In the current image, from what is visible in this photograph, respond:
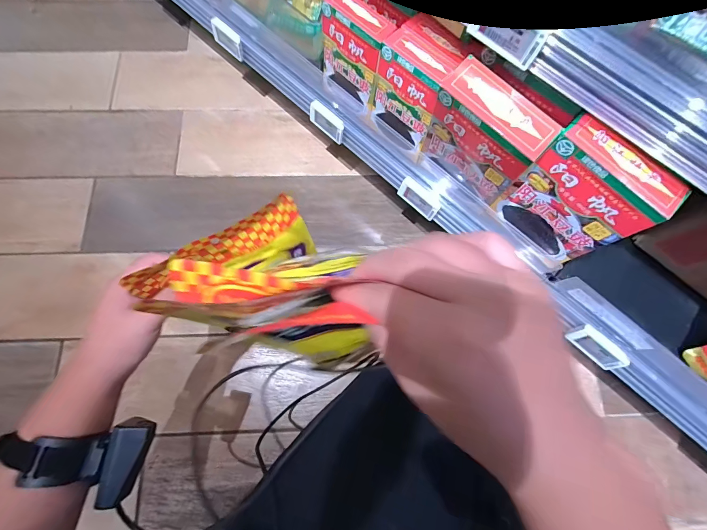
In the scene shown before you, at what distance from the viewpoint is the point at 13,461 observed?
257 mm

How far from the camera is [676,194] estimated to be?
0.292 meters

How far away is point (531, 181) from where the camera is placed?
1.217 feet

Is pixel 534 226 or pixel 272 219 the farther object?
pixel 534 226

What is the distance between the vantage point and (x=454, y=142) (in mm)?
372

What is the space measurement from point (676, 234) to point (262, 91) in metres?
0.732

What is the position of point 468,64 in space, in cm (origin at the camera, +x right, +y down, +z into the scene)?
(11.7, -20.3, 32.2)

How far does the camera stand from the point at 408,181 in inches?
18.97

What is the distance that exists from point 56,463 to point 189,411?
0.855ft

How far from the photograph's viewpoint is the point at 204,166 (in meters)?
0.622

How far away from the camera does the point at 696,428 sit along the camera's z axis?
0.415 metres

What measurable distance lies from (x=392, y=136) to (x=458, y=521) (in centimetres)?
45.3

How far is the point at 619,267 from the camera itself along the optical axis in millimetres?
455

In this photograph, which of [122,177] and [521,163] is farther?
[122,177]

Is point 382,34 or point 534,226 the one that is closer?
point 382,34

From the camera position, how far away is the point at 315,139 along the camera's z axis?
0.642m

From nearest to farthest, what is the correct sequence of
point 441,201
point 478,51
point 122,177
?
point 478,51
point 441,201
point 122,177

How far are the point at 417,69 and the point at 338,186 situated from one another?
0.281 m

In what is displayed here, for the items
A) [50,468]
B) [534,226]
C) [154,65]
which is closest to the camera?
[50,468]

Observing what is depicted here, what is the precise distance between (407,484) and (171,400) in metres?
0.414

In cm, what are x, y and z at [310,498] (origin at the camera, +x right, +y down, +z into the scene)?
(-4.1, 22.6, 30.7)

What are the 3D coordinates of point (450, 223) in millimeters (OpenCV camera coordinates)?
(151, -64, 492)

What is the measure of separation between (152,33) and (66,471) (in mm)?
820
